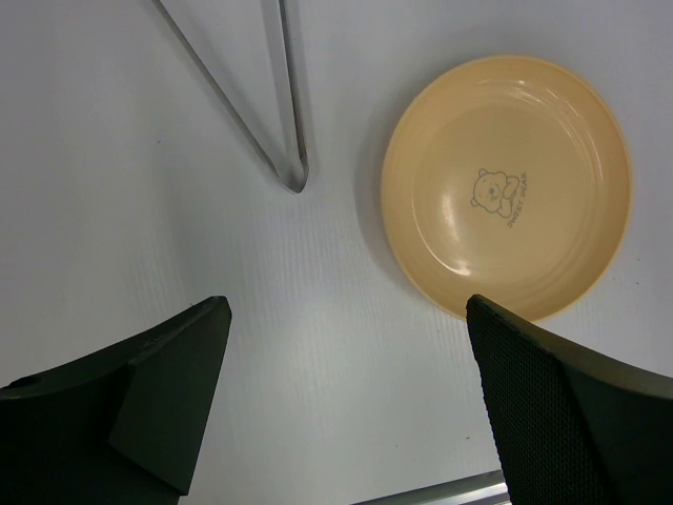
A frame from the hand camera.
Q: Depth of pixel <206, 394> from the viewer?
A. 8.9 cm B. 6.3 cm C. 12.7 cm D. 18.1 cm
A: C. 12.7 cm
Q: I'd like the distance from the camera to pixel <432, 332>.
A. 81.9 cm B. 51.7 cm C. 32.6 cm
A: C. 32.6 cm
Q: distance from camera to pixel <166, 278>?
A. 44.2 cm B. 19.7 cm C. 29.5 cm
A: C. 29.5 cm
